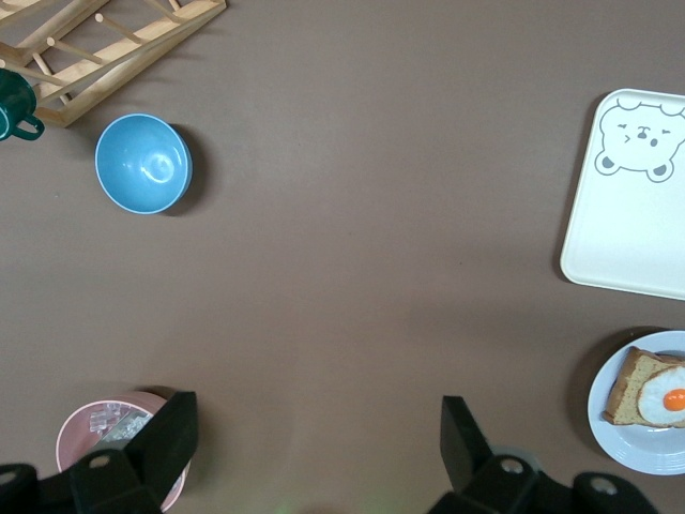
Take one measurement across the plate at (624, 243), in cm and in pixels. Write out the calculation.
Actual size ≈ 26.8 cm
Opposite edges: (621, 289), (647, 91)
Size in the image = √((647 - 621)² + (289 - 91)²) = 200 px
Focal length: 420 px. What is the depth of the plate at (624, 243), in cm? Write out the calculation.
Distance = focal length · actual size / size in the image = 420 · 26.8 / 200 = 56.3 cm
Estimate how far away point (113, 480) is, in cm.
9.7
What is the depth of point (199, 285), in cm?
64.4
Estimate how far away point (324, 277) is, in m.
0.63
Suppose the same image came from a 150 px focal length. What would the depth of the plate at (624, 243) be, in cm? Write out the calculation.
Distance = focal length · actual size / size in the image = 150 · 26.8 / 200 = 20.1 cm
